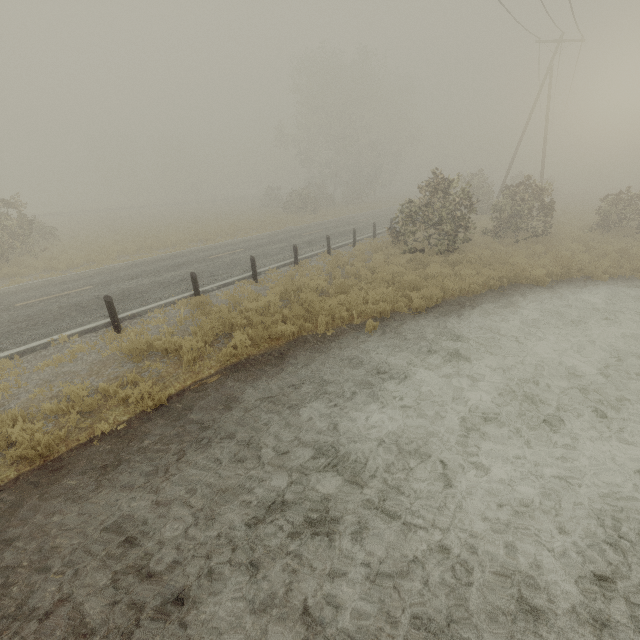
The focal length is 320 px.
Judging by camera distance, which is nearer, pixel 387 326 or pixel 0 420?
pixel 0 420

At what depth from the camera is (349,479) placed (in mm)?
4637

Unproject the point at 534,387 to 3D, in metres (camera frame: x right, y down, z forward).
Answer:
(4.36, 1.37, 6.50)

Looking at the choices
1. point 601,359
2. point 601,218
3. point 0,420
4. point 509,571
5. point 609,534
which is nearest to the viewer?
point 509,571

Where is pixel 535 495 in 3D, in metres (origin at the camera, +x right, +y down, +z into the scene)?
(2.93, 2.39, 4.35)

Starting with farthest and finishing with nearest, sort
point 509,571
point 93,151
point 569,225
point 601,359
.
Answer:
1. point 93,151
2. point 569,225
3. point 601,359
4. point 509,571

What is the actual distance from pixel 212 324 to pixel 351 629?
640cm

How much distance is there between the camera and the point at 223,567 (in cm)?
362

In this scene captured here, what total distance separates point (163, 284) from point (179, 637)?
1086cm

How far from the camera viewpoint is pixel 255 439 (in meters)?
5.35

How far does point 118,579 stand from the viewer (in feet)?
11.6

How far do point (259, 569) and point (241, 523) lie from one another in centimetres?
61

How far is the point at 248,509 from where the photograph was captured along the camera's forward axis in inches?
167

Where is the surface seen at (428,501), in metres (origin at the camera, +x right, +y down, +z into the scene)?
(1.46, 2.44, 4.30)

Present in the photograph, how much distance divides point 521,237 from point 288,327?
49.6ft

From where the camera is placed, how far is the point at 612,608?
3213 millimetres

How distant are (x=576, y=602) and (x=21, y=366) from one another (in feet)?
34.0

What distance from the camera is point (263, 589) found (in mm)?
3420

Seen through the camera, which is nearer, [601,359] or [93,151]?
[601,359]

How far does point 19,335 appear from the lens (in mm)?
8297

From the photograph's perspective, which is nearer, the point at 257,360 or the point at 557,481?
the point at 557,481

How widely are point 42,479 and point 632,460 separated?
347 inches

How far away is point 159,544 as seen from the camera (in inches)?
152
